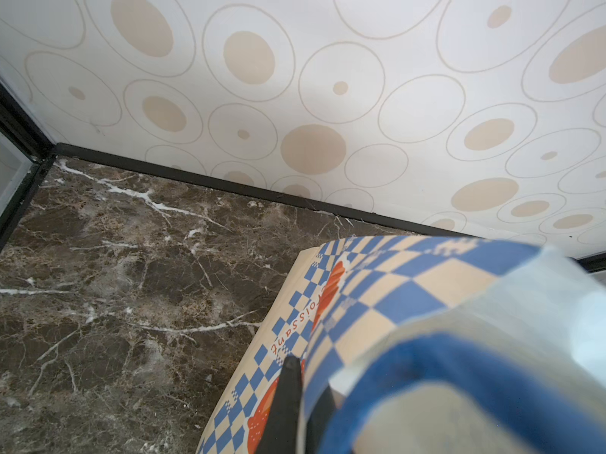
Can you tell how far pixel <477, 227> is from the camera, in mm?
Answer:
571 millimeters
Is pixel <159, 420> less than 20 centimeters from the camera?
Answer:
No
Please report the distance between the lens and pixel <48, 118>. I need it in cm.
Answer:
37.9 centimeters
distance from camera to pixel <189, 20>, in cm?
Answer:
25.7 centimeters
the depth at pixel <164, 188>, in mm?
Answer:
418 millimeters
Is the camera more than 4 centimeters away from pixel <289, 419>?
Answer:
Yes
